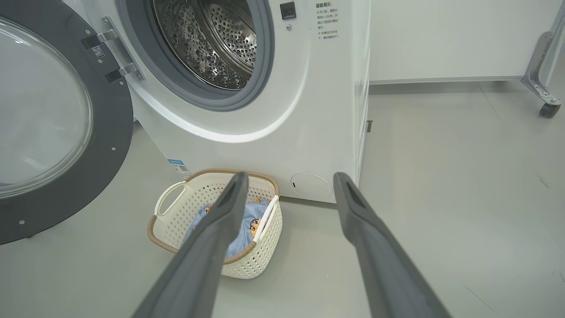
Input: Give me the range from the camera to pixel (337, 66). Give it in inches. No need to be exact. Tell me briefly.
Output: From where the picture was taken, pixel (337, 66) is about 13 inches away.
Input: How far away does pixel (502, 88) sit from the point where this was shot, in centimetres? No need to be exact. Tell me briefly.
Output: Along the camera's viewing axis, pixel (502, 88) is 83 centimetres out.
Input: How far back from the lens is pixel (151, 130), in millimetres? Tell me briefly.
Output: Along the camera's viewing axis, pixel (151, 130) is 604 millimetres out.
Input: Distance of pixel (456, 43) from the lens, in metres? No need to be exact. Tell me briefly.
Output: Seen from the camera, pixel (456, 43) lies at a depth of 0.74 metres.
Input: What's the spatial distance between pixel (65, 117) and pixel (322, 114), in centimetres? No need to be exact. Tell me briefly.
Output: The distance separating pixel (65, 117) and pixel (322, 114) is roughly 48 centimetres.
